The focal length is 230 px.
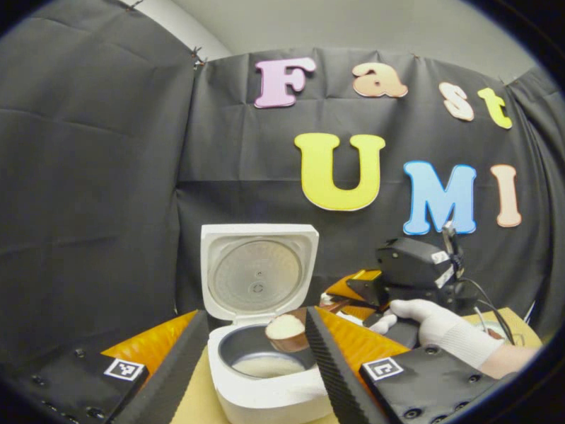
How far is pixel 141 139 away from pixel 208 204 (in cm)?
43.7

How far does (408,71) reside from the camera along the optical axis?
0.794m

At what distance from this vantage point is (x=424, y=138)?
31.14 inches

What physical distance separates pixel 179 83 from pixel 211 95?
193 millimetres

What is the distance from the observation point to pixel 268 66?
949 millimetres

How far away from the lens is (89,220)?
0.542 meters

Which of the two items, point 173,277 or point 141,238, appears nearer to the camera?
point 141,238

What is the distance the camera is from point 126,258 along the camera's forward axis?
0.676 m

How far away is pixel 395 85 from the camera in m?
0.817

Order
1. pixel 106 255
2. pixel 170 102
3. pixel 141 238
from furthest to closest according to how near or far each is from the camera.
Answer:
pixel 170 102 > pixel 141 238 > pixel 106 255

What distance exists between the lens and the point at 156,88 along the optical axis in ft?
2.553

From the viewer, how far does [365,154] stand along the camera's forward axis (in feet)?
2.730

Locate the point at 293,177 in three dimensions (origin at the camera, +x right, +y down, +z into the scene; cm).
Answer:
(4.4, -15.8, 90.0)

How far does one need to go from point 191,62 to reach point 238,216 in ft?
3.587

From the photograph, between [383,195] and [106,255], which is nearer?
[106,255]

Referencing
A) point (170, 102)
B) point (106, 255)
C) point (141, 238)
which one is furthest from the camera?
point (170, 102)

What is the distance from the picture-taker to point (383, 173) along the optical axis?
83.4cm

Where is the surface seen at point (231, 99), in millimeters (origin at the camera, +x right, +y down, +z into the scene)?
(-236, -634, 969)

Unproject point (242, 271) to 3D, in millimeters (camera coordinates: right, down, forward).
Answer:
(-85, 147, 469)

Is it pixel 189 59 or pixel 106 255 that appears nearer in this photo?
pixel 106 255

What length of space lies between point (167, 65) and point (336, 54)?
0.883m

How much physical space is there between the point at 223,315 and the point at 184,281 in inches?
22.80

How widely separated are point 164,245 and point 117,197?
0.325 m
